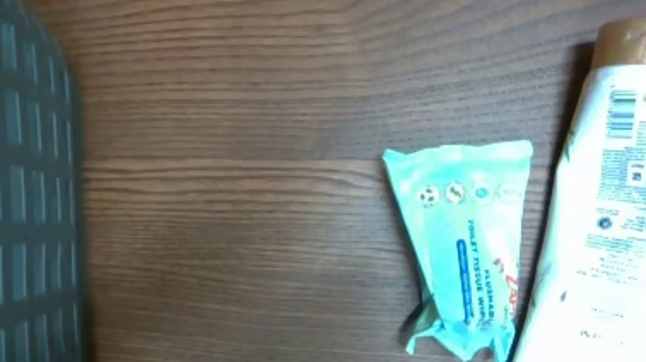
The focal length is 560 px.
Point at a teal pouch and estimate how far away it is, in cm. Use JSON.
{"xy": [457, 183], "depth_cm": 31.5}
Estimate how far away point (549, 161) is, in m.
0.34
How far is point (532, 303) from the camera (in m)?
0.32
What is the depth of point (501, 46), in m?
0.34
